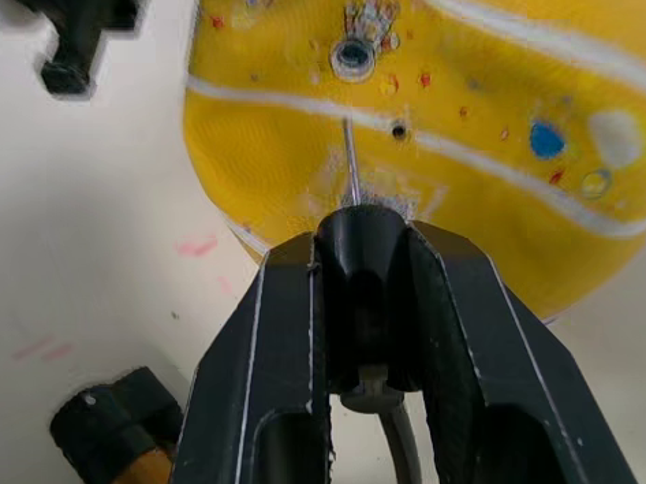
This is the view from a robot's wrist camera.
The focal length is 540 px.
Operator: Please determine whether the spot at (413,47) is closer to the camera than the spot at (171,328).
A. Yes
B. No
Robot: A
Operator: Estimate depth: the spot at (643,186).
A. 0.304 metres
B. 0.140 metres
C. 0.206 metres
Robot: B
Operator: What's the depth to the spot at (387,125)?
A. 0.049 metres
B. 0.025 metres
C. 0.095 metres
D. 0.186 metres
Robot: D
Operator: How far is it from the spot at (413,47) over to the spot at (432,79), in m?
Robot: 0.013 metres
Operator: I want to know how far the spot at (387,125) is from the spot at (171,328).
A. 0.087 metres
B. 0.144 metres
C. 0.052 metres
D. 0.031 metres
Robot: B
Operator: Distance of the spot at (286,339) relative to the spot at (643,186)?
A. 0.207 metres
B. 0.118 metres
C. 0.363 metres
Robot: B
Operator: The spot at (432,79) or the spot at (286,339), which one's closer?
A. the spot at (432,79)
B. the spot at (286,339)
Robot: B
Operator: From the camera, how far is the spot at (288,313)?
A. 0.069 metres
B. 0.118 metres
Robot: A
